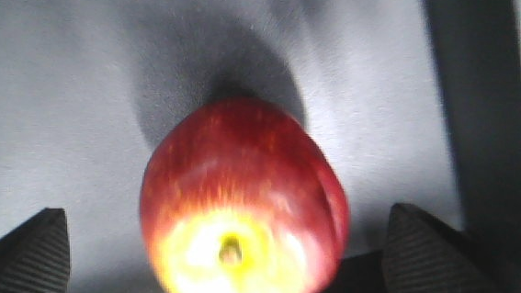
hand lateral shift for the red apple seen at (x=244, y=209) = 0.005 m to the right
the red apple seen at (x=244, y=209) offset from the jaw tips along pointing direction = 0.014 m
